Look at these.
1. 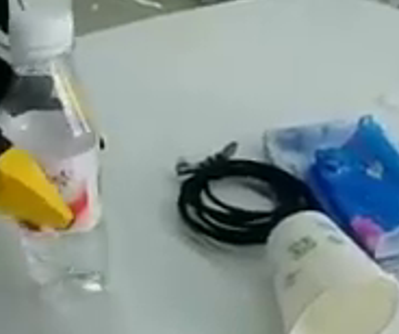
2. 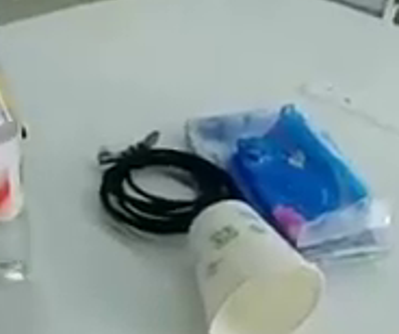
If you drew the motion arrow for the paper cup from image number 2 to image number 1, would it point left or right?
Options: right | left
right
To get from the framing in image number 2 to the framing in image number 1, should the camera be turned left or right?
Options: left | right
left
